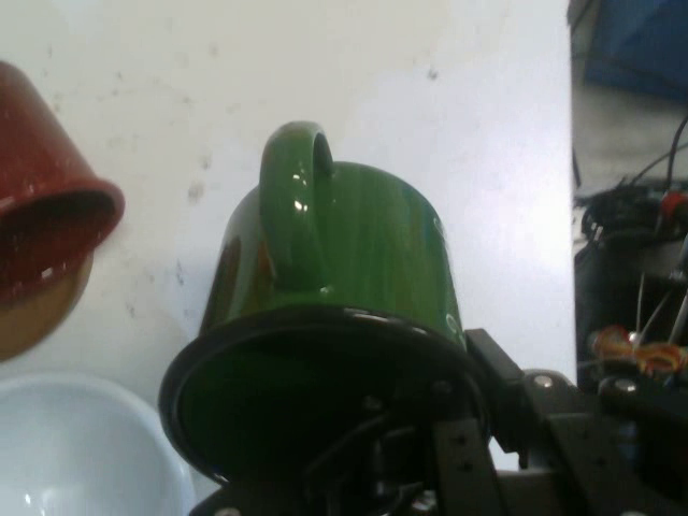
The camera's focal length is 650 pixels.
**Question:** Ranking the spot at (563,239) and the spot at (612,192) by distance from the camera, which comes out farther?
**Answer:** the spot at (612,192)

**Question:** depth from camera for the spot at (492,163)
Give it in millimetres.
**Answer:** 405 mm

**Question:** How far back from the lens is the spot at (488,320) in millimetres?
**Answer:** 400 mm

**Question:** Please tell me the depth of the spot at (105,42) as seen from the camera. Give it in millimetres.
**Answer:** 411 mm

